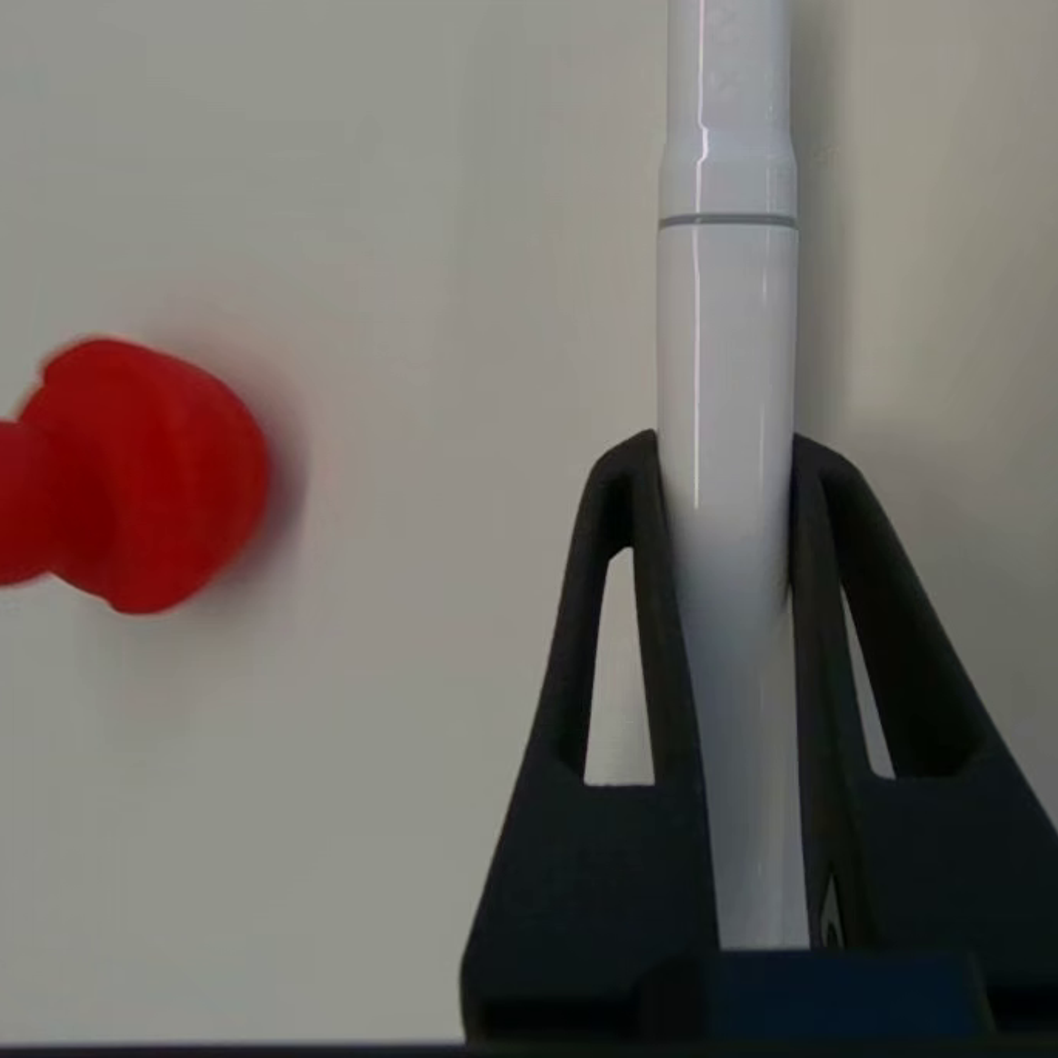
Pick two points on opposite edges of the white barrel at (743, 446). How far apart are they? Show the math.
Actual size ≈ 1.6 cm
Edge pixels: (660, 447), (791, 446)
Size in the image = √((791 - 660)² + (447 - 446)²) = 131 px
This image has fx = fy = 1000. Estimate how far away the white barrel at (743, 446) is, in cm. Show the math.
Depth = focal length × actual size / size in the image = 1000 × 1.6 / 131 = 12.2 cm
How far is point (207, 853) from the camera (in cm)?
21.0
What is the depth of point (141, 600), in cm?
17.2
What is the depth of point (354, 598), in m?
0.18
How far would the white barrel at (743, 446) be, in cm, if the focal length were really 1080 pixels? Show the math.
Depth = focal length × actual size / size in the image = 1080 × 1.6 / 131 = 13.2 cm
